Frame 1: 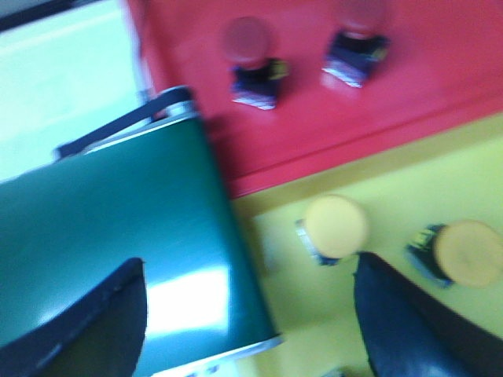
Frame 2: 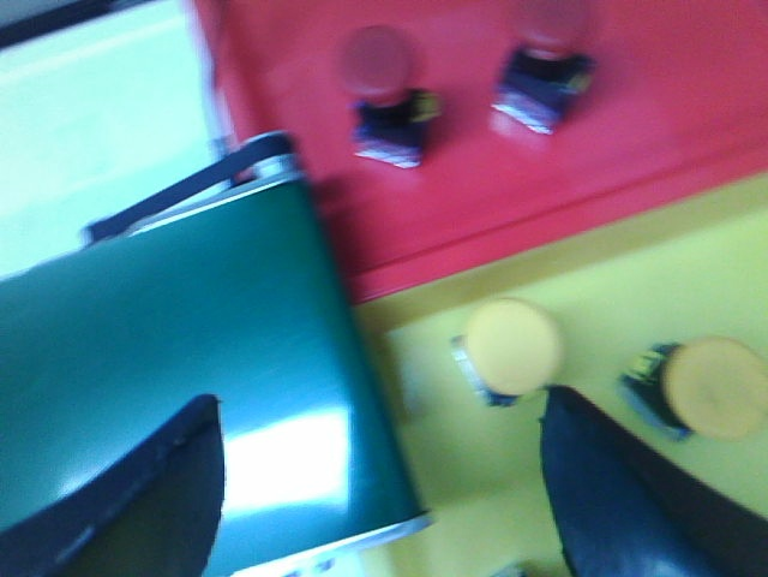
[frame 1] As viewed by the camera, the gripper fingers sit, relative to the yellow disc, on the left.
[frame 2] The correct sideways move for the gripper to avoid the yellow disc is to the left.
